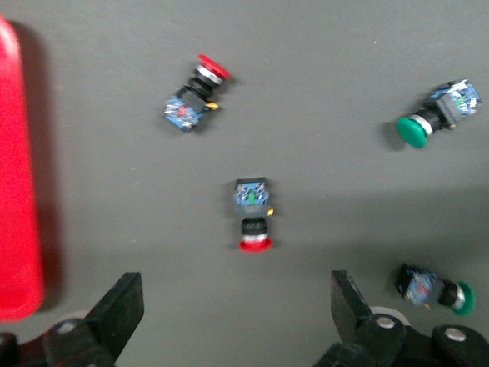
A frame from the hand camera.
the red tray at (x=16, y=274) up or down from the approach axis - down
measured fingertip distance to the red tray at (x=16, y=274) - 35.4 cm
